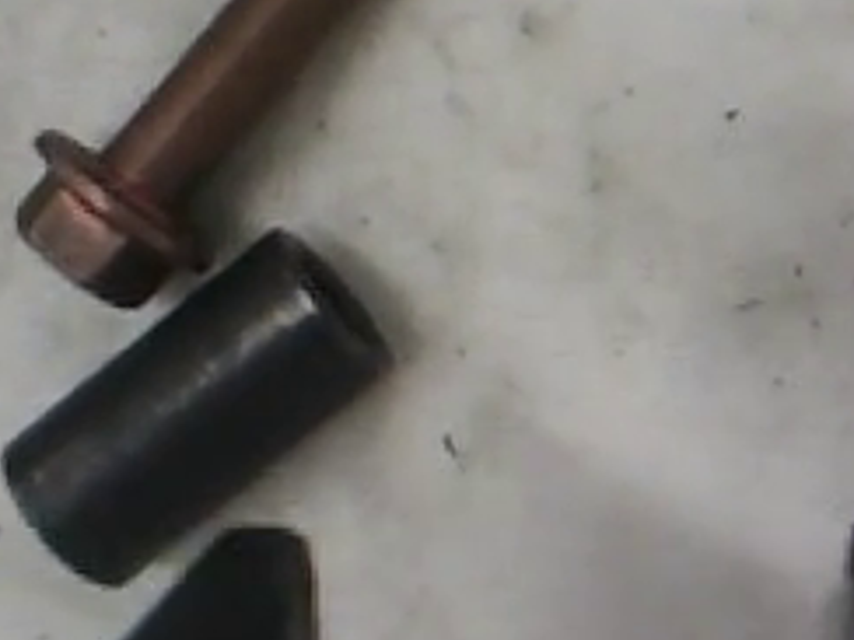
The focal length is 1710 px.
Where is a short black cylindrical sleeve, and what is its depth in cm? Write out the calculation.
Position in the image: (197, 407)
Edges: (40, 534), (347, 285)
Size in pixels = √((347 - 40)² + (534 - 285)²) = 395 px
Actual size ≈ 3.7 cm
Depth = focal length · actual size / size in pixels = 1710 · 3.7 / 395 = 16.0 cm
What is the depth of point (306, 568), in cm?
11.4
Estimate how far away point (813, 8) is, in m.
0.173
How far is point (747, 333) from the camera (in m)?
0.172
